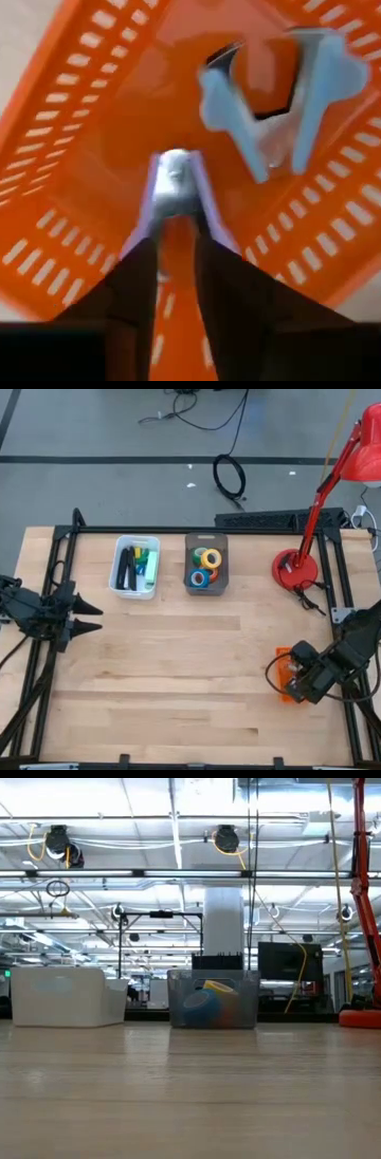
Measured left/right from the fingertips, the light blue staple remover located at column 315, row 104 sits 5.3 centimetres to the right.
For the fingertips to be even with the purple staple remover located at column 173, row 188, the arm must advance 1.6 centimetres.
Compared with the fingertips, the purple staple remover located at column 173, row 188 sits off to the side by 0.1 centimetres to the right.
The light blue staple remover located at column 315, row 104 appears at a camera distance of 12.4 centimetres.
